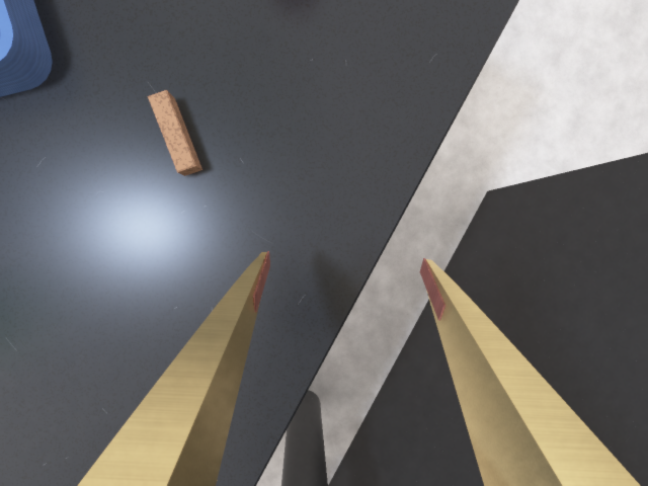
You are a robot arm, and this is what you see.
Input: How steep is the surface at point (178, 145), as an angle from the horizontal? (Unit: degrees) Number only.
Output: 0
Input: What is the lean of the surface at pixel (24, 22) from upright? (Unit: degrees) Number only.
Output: 0
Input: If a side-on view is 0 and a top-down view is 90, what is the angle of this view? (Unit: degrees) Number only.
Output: 86
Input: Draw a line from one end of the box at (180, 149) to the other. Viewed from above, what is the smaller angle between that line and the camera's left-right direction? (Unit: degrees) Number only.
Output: 70
